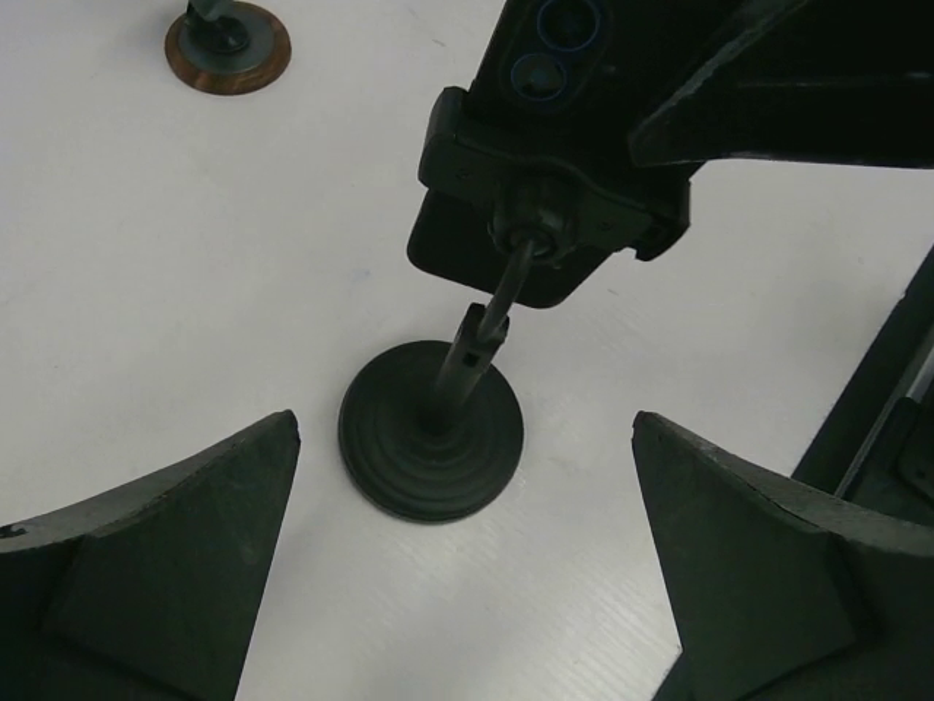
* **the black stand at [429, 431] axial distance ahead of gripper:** 9.9 cm.
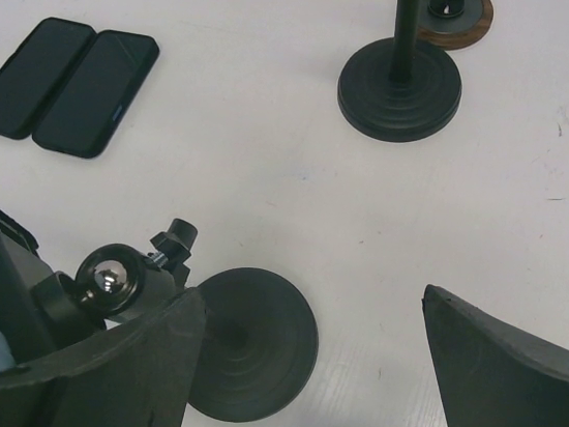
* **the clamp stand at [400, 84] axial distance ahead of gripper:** 25.6 cm.
